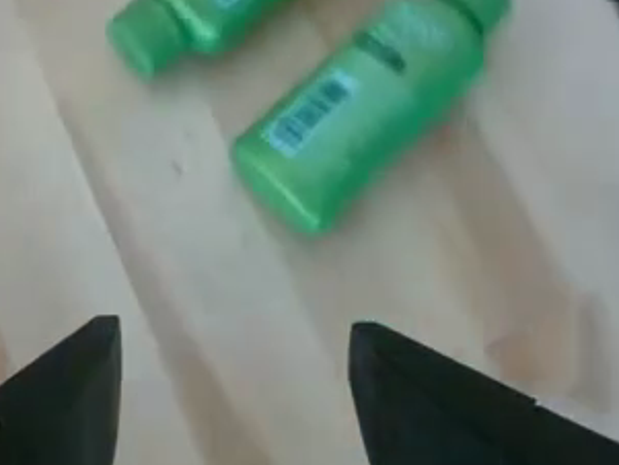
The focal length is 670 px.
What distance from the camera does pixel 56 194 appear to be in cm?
21.1

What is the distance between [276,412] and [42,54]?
145 millimetres

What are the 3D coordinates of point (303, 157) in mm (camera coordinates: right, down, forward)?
(-3, -22, 198)

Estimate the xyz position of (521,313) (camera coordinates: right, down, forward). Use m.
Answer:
(0.066, 0.026, 0.230)

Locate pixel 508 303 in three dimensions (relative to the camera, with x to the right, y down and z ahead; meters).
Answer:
(0.062, 0.023, 0.230)

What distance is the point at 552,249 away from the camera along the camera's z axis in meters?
0.24

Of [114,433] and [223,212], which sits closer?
[114,433]

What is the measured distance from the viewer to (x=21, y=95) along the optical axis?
0.21 m

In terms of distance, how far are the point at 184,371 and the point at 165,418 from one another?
1.6 centimetres

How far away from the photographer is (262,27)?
0.23 meters

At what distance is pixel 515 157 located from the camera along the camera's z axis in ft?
0.79

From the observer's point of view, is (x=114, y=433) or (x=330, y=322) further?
(x=330, y=322)

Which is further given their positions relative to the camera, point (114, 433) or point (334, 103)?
point (334, 103)

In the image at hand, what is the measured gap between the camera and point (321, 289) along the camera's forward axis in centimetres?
22.0

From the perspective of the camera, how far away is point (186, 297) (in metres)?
0.21

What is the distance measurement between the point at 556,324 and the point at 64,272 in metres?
0.16

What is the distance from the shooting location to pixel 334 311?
0.720ft

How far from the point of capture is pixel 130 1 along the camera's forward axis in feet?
0.75

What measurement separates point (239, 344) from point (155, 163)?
0.07m

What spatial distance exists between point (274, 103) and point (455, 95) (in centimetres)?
5.8

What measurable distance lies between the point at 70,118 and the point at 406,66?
0.11 meters
